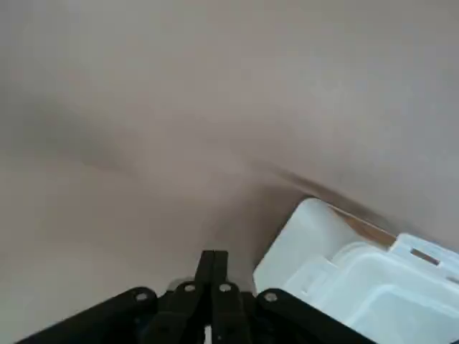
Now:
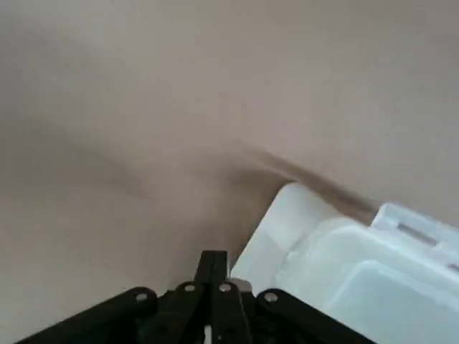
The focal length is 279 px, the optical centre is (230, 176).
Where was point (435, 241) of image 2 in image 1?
[441, 263]
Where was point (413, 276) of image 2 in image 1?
[423, 295]
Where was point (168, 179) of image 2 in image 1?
[200, 194]
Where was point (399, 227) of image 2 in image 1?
[413, 252]
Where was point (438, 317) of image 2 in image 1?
[440, 326]
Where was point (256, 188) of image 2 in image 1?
[278, 201]
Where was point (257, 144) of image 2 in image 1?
[282, 163]
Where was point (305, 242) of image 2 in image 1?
[331, 264]
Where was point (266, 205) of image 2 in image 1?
[287, 215]
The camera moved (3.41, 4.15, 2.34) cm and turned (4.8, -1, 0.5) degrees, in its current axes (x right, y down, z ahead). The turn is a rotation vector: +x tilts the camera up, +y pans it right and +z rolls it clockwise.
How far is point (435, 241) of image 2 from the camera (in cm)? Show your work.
Match in image 1: (441, 263)
Lens distortion: small
With the camera's turn undone = (441, 263) rotated by (-4.8, 1, -0.5) degrees = (456, 289)
Shift in y = 289 - 241 = 48 px
Pixels from centre = 289 - 176 = 113 px
Depth = (focal length × move down - pixels from centre × move ahead) / shift = (279 × 4.15 - 113 × 2.34) / 48 = (1157.85 - 264.42) / 48 = 893.43 / 48 = 18.6 cm
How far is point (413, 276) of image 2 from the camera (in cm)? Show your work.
Match in image 1: (423, 295)
Lens distortion: small
With the camera's turn undone = (423, 295) rotated by (-4.8, 1, -0.5) degrees = (440, 324)
Shift in y = 324 - 276 = 48 px
Pixels from centre = 324 - 176 = 148 px
Depth = (focal length × move down - pixels from centre × move ahead) / shift = (279 × 4.15 - 148 × 2.34) / 48 = (1157.85 - 346.32) / 48 = 811.53 / 48 = 16.9 cm
